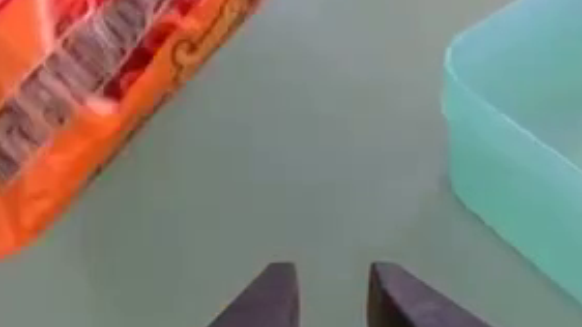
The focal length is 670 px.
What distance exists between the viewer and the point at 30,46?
159 millimetres

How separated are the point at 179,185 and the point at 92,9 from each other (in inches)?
5.27

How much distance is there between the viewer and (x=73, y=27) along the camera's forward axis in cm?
16.0

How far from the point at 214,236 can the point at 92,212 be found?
0.178 ft

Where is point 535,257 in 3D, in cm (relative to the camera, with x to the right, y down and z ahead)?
(8.9, 3.5, 24.8)

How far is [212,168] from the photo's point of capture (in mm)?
291

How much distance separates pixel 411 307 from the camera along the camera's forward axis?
0.09 metres

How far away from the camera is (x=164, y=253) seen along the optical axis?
10.48 inches

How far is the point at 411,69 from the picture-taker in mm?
320

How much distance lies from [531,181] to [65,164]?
0.470 ft

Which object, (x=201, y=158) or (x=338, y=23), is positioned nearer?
(x=201, y=158)

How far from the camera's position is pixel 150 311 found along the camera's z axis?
0.822 ft

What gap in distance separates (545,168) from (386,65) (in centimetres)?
12.9

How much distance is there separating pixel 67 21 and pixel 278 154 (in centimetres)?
14.5

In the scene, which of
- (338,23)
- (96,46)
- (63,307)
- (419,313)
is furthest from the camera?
(338,23)

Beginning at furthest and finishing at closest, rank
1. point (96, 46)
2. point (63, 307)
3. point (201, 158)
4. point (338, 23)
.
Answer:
point (338, 23), point (201, 158), point (63, 307), point (96, 46)

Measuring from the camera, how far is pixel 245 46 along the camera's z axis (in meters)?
0.34

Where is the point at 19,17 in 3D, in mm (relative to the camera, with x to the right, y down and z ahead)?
(-63, -34, 158)

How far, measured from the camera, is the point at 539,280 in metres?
0.25

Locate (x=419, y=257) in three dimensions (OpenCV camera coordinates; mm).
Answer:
(49, 36, 257)

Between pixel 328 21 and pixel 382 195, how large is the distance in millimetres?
111

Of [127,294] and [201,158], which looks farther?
[201,158]

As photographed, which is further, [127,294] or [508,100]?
[508,100]
